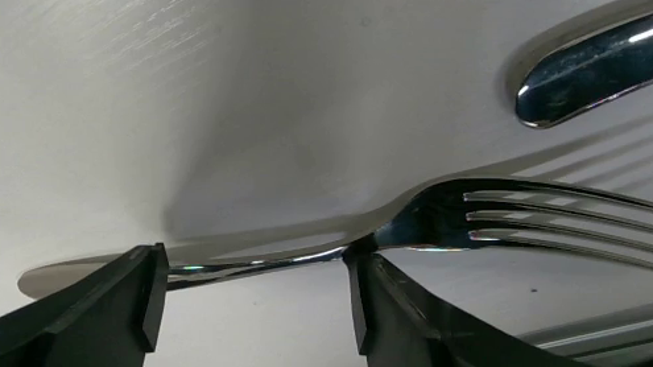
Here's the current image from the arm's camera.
left or right the fork at 513,222 ... Right
distance camera to the fork at 513,222 ... 138 mm
